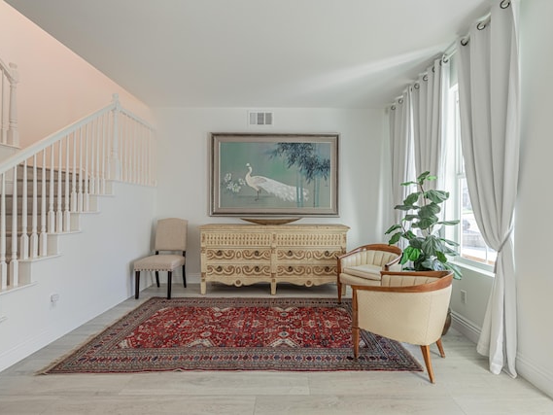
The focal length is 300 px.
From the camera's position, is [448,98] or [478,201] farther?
[448,98]

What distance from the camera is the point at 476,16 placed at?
2.43m

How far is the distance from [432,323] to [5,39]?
5.88 metres

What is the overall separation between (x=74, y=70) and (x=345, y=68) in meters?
4.31

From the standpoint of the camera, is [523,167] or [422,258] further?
[422,258]

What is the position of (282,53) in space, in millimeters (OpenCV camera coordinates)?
(67, -1585, 3106)

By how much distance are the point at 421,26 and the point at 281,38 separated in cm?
125

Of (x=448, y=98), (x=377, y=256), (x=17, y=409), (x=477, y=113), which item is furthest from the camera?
(x=377, y=256)

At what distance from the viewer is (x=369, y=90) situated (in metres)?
4.03

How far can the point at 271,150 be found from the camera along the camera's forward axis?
4782 millimetres

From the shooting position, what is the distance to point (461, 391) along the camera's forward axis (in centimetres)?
196

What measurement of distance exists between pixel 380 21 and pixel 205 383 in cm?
316

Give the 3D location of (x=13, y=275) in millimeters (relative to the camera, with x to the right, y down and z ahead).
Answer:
(-2072, 537, 2472)

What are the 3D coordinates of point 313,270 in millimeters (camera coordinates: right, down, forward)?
(526, 885, 4195)

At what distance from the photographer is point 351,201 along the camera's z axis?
15.8 feet

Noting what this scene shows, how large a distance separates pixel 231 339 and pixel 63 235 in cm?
188

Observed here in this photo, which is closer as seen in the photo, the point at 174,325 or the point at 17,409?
the point at 17,409

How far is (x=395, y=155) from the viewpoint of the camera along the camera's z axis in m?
4.31

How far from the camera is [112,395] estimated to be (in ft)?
6.62

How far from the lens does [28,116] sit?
170 inches

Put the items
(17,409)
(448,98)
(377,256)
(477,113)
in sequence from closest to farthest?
(17,409), (477,113), (448,98), (377,256)

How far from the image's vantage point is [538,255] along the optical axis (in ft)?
6.45

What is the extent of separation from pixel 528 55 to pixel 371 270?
7.94ft
